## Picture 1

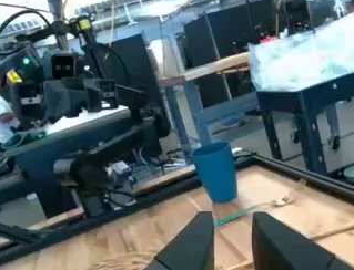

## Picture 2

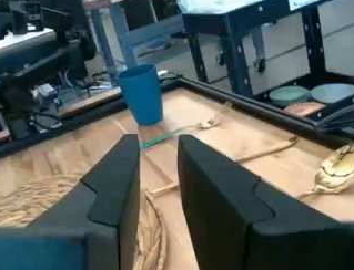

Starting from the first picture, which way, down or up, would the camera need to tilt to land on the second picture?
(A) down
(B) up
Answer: A
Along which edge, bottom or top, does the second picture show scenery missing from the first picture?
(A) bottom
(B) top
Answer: A
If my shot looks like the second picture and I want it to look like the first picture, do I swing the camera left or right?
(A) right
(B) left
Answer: B
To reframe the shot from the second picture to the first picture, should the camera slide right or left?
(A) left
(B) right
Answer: A
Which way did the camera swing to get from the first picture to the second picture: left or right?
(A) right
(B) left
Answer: A
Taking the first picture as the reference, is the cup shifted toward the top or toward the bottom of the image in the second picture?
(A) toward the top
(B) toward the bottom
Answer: A
